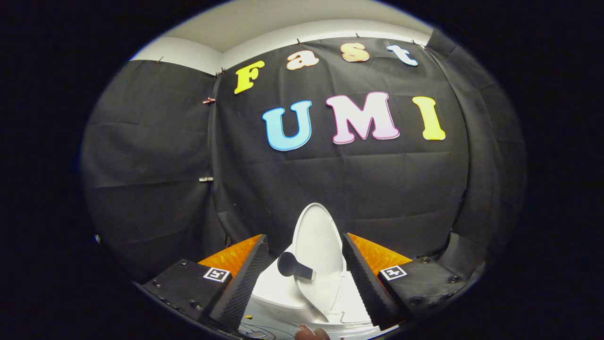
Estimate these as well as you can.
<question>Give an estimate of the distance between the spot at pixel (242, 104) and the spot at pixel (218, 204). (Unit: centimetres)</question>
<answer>I get 85.3 centimetres.</answer>
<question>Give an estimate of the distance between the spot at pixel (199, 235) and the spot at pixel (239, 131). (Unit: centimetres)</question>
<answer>I get 90.9 centimetres.</answer>
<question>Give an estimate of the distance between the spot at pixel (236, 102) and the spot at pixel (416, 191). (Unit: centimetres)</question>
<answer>I get 133.3 centimetres.</answer>
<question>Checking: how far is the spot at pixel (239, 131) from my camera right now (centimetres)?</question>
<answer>93.0 centimetres, roughly.</answer>
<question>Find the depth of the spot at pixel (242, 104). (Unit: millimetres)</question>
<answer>Its depth is about 928 millimetres.</answer>
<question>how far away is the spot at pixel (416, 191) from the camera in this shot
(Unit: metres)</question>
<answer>It's roughly 0.642 metres from the lens.</answer>
